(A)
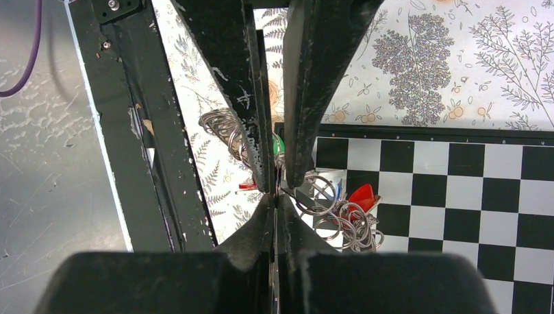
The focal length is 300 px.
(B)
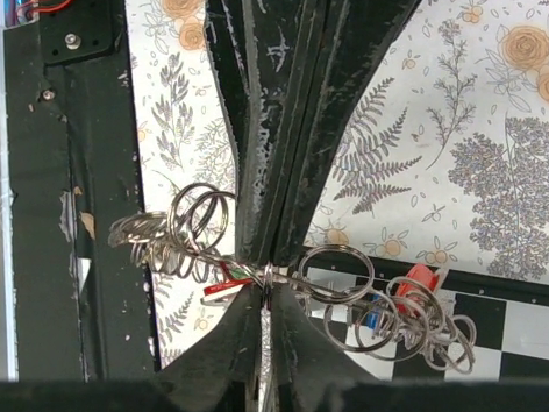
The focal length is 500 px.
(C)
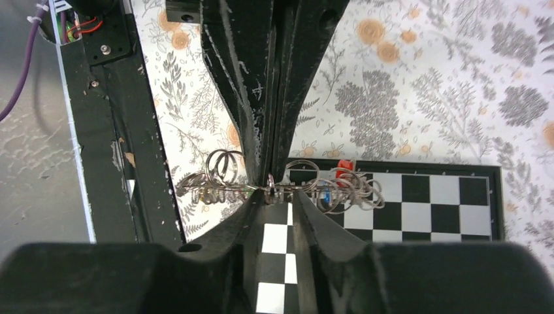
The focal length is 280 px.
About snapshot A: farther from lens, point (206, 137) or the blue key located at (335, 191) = point (206, 137)
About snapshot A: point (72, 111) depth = 0.43 meters
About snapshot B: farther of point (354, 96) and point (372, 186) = point (372, 186)
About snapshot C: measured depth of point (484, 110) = 0.38 meters
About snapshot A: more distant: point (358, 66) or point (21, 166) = point (21, 166)
